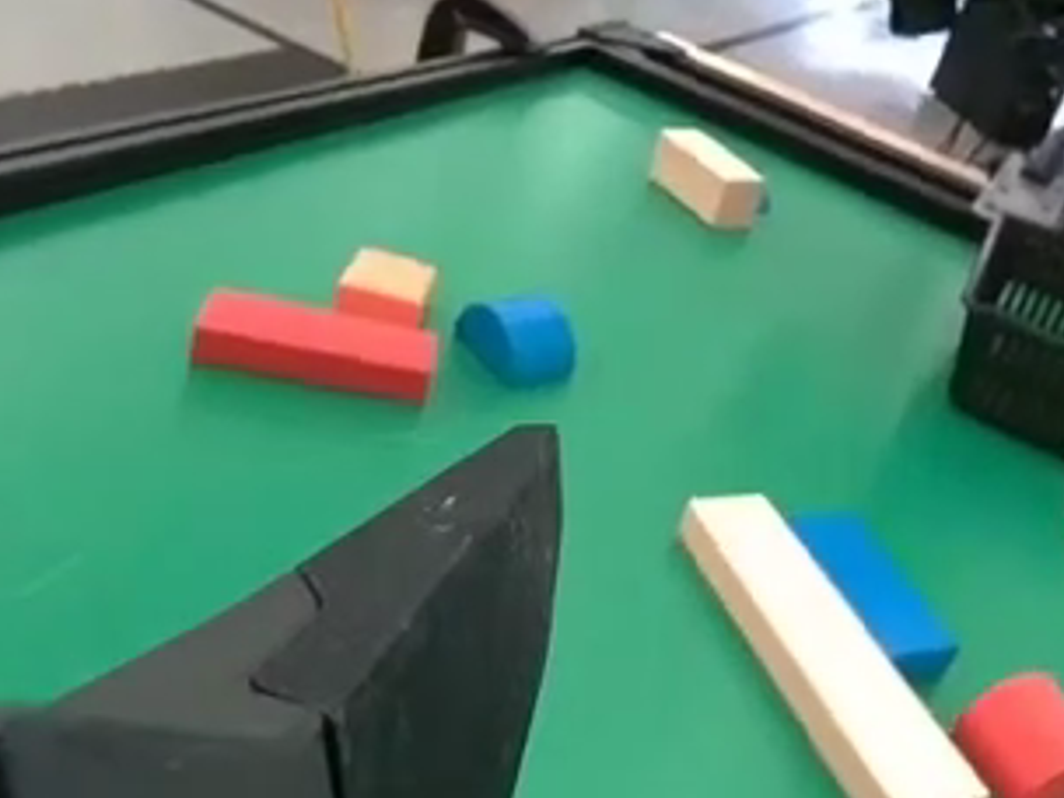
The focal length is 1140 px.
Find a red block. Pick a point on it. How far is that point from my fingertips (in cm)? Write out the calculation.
Where the fingertips would meet: pixel (811, 489), depth: about 11.0 cm
Red block: pixel (281, 337), depth: about 36.5 cm
Ahead = object depth - fingertip depth = 36.5 - 11.0 = 25.5 cm
Right of the fingertips: about -14.7 cm
Down from the fingertips: about -0.4 cm
Distance = sqrt(ahead^2 + right^2 + down^2) = sqrt(25.5^2 + (-14.7)^2 + (-0.4)^2) = 29.4 cm
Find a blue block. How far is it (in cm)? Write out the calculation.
Pixel: (880, 593)
Opposite edges: (819, 516), (941, 673)
Apparent size = sqrt((941 - 819)^2 + (673 - 516)^2) = 199 px
Actual size: about 6.2 cm
Depth = focal length * actual size / apparent size = 1140 * 6.2 / 199 = 35.5 cm
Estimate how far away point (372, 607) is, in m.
0.07
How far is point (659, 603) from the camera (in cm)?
33.3
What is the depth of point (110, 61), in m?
2.75
